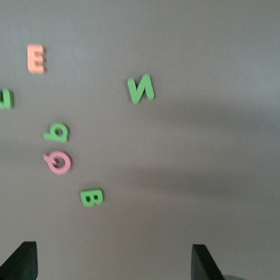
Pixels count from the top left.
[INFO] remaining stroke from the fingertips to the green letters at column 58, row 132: 20.9cm
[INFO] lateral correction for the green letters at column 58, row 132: 9.2cm to the left
